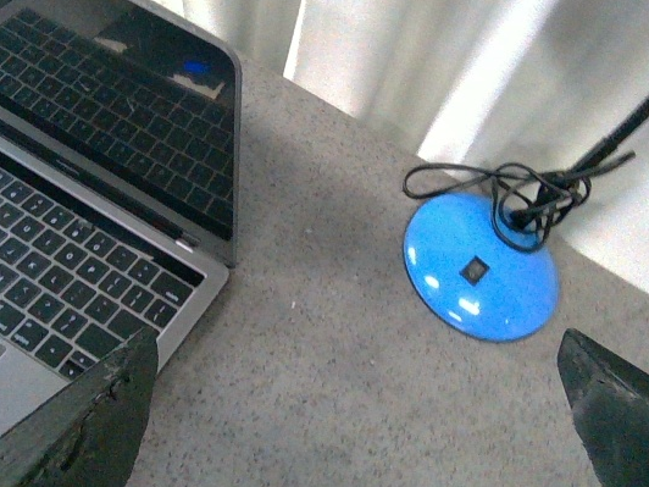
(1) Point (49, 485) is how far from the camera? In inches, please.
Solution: 2.5
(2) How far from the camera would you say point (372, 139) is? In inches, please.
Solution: 18.9
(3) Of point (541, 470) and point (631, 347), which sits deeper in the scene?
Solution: point (631, 347)
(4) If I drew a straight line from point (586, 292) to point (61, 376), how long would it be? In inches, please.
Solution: 16.8
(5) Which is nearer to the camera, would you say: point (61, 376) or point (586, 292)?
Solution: point (61, 376)
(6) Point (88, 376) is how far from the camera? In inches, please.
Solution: 3.1
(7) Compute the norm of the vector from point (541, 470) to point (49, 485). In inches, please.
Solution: 14.3
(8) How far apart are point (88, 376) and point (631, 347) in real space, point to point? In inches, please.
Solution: 18.2
